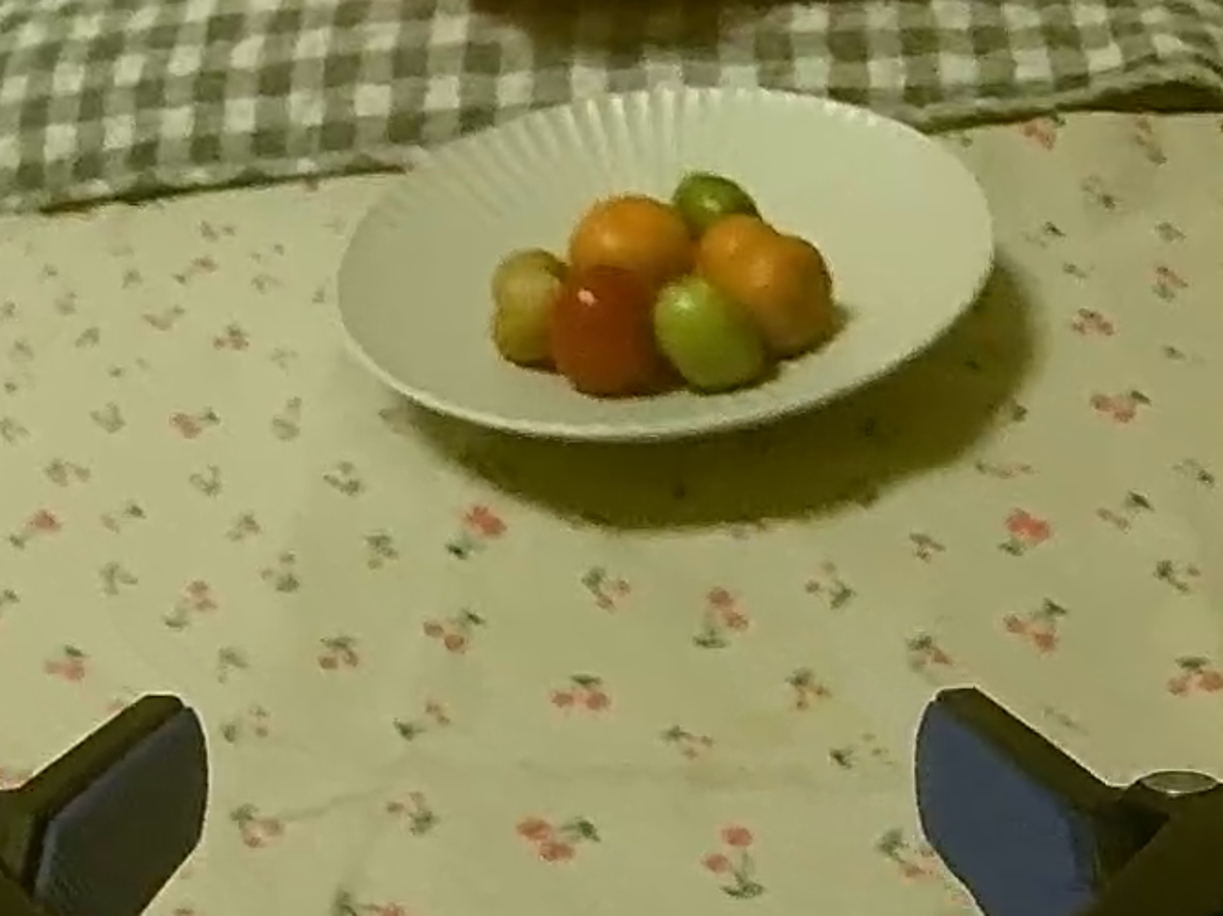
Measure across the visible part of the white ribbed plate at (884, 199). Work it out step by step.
True size ≈ 21.0 cm
Edges: (339, 284), (993, 240)
Apparent size = √((993 - 339)² + (284 - 240)²) = 655 px
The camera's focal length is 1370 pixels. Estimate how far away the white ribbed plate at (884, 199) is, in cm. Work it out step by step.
Depth = focal length · true size / apparent size = 1370 · 21.0 / 655 = 43.9 cm
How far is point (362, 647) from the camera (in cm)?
36.1
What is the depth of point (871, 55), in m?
0.547
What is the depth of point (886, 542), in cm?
36.4
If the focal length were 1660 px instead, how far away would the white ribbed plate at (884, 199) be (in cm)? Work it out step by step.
Depth = focal length · true size / apparent size = 1660 · 21.0 / 655 = 53.2 cm
